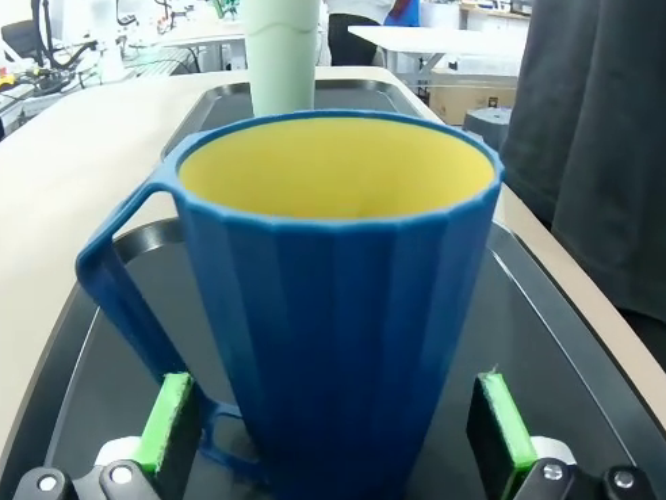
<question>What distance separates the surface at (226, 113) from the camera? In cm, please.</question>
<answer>58.6</answer>
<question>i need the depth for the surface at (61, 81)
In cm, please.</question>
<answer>167.3</answer>
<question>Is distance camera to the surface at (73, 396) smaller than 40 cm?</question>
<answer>yes</answer>
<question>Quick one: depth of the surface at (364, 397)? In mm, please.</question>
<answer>112</answer>
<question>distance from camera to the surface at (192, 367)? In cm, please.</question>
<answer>21.6</answer>
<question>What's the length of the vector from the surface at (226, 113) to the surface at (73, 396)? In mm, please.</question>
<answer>456</answer>
